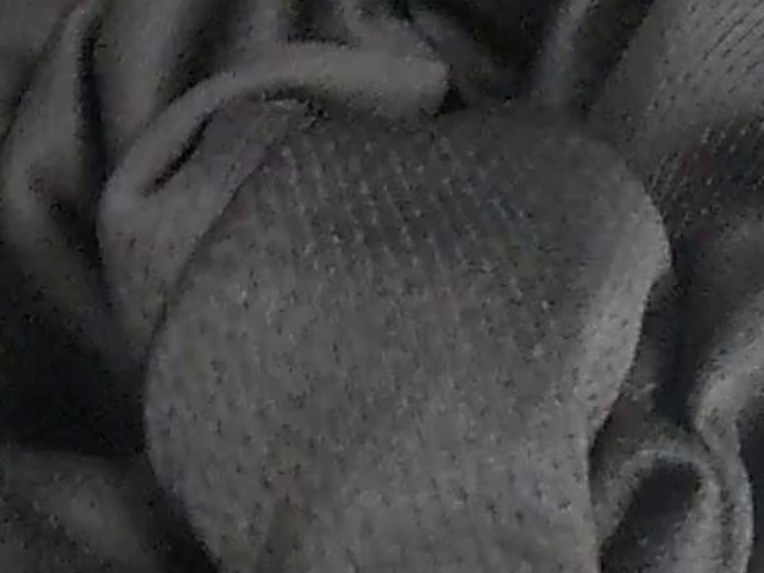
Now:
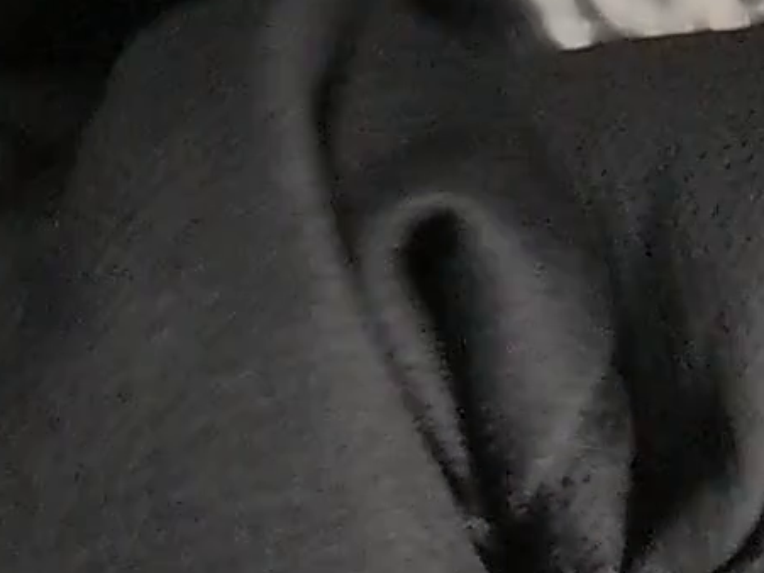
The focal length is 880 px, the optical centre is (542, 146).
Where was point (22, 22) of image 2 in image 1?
out of view
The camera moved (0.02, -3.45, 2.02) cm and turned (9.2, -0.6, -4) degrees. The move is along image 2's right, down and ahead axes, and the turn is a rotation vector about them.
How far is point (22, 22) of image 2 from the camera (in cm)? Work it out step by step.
Match in image 1: out of view, so can't triangulate
Depth: about 18.7 cm
